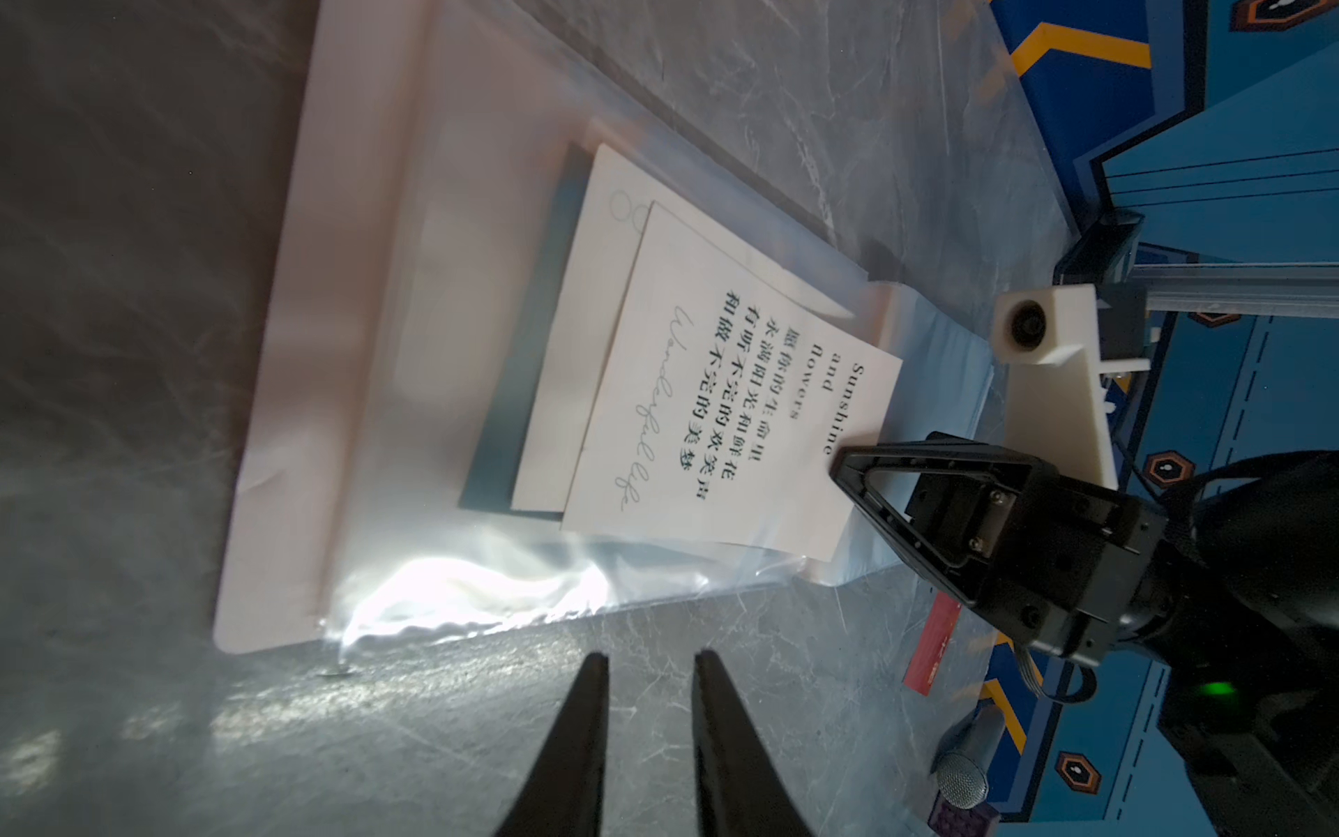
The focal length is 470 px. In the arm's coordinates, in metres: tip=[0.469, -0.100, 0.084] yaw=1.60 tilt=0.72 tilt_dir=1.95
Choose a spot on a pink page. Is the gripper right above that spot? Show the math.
Pink page: pixel (326, 362)
Spot straight below the gripper: (525, 550)
Offset right in the picture ≈ -0.041 m
Offset up in the picture ≈ 0.057 m
Picture right, in the arm's axes = (cos(yaw), sin(yaw)) = (cos(1.60), sin(1.60)) = (-0.029, 1.000)
Picture up, in the arm's axes = (-sin(yaw), cos(yaw)) = (-1.000, -0.029)
Move = offset right × picture right + offset up × picture up = -0.041 × (-0.029, 1.000) + 0.057 × (-1.000, -0.029) = (-0.056, -0.043) m
Goal = tip + move = (0.469, -0.100) + (-0.056, -0.043) = (0.413, -0.143) m
Distance to move = √((-0.056)² + (-0.043)²) = 0.071 m
Lined up (within 0.02 m)? 0.071 ≥ 0.02, so no
